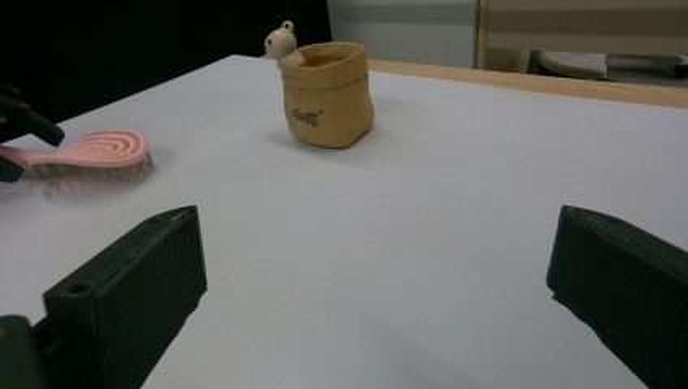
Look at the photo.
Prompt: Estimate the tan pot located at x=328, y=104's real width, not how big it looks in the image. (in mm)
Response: Somewhere near 76mm.

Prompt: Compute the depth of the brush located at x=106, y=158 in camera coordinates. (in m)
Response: About 0.328m from the camera.

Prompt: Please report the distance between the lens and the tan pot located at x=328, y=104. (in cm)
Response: Approximately 29.7cm.

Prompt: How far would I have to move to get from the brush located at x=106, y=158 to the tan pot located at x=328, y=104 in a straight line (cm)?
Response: Just about 21.6cm.

